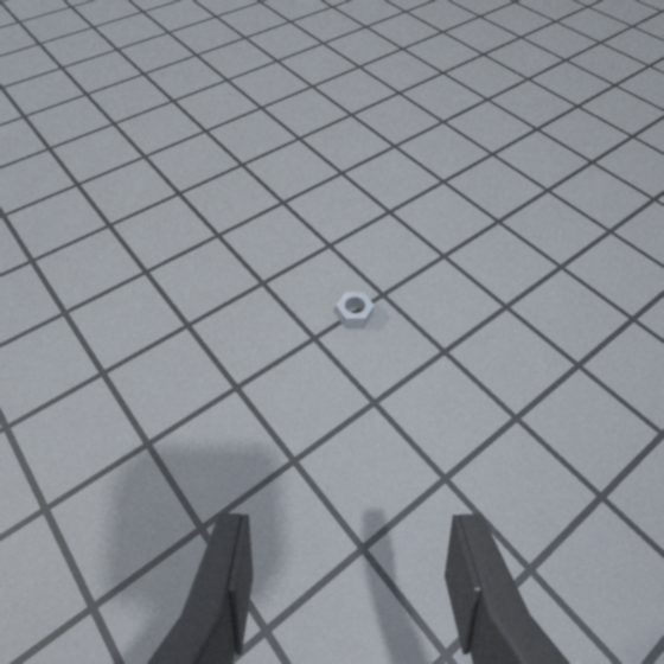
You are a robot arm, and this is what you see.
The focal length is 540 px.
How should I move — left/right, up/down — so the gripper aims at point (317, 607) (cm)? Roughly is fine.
left: 1, down: 5

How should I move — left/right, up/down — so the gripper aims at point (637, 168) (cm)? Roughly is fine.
right: 15, up: 4

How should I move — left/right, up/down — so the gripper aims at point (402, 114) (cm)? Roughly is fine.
right: 4, up: 7

